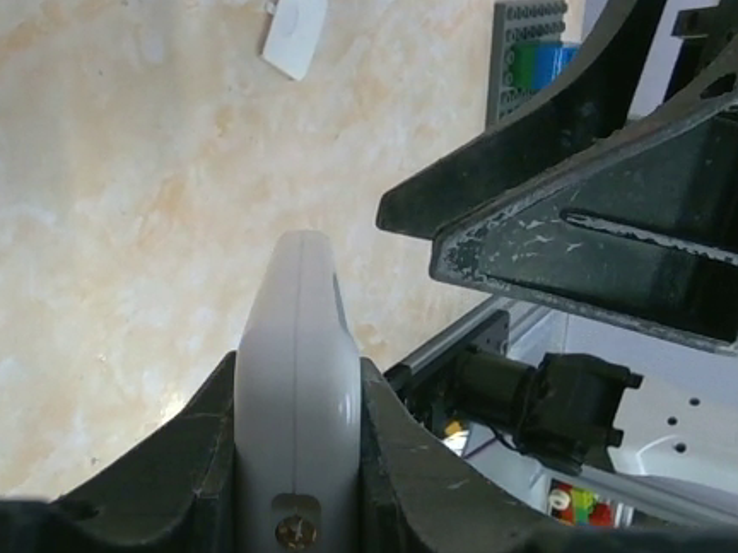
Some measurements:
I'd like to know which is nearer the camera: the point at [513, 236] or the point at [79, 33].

The point at [513, 236]

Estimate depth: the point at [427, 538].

6.6 centimeters

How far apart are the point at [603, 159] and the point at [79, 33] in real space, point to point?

20.2 centimeters

